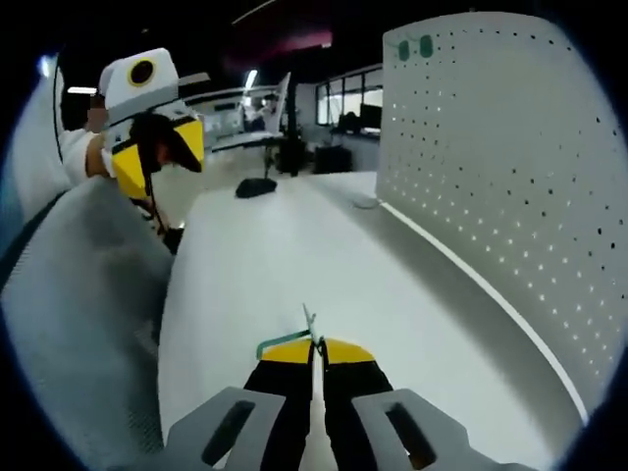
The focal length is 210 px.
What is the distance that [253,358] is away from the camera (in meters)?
0.150

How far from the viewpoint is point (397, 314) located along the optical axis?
190mm

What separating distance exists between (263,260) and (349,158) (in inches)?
94.10

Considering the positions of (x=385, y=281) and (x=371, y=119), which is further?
(x=371, y=119)

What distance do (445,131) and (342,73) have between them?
550.4 cm

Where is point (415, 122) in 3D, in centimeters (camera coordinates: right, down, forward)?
(15.4, -19.0, 26.2)

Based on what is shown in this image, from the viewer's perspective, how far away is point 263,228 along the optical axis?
33.0 cm

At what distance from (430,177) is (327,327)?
25.6 centimetres

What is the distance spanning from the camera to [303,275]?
0.785 ft

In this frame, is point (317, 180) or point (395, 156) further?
point (317, 180)

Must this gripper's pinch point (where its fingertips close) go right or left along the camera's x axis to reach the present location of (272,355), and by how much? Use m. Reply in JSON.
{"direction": "left", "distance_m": 0.032}

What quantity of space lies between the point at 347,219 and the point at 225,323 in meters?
0.258

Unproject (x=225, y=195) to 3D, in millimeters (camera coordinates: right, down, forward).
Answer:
(-226, -114, 464)

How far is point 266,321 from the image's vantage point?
0.604 ft

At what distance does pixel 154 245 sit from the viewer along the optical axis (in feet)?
0.774

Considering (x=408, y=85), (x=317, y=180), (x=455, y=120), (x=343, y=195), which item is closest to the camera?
(x=455, y=120)

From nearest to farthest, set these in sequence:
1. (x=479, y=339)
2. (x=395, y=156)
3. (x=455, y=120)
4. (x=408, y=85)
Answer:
1. (x=479, y=339)
2. (x=455, y=120)
3. (x=408, y=85)
4. (x=395, y=156)

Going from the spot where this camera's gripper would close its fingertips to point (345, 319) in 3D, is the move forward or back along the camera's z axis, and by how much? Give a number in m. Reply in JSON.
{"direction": "forward", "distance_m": 0.060}

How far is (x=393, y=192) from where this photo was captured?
1.189 ft

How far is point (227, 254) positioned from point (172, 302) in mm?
105

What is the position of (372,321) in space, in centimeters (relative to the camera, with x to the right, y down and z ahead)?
(5.2, 7.5, 18.4)

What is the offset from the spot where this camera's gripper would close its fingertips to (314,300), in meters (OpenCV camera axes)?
(-0.015, 0.004, 0.080)

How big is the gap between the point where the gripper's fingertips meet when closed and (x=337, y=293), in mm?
88

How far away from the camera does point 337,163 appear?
2421 mm

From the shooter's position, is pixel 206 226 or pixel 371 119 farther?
pixel 371 119

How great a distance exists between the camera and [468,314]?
178 mm

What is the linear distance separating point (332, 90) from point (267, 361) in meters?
5.809
